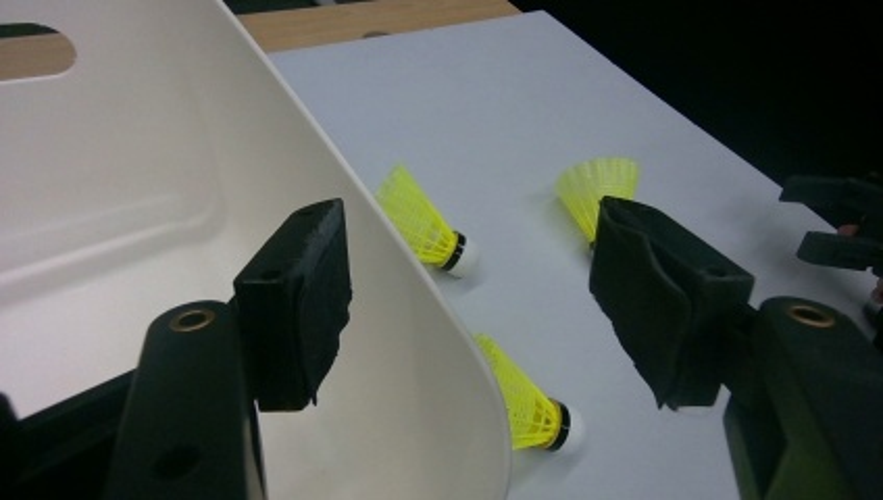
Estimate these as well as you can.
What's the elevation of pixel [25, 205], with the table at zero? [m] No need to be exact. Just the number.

0.03

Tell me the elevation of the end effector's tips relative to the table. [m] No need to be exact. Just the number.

0.17

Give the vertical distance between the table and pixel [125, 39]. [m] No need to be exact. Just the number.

0.11

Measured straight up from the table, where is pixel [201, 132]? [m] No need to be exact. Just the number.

0.06

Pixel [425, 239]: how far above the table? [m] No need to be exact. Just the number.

0.03

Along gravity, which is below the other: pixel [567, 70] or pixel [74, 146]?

pixel [567, 70]

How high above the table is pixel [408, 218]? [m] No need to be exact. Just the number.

0.05

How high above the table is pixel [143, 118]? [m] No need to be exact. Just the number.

0.07

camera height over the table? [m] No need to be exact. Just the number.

0.25

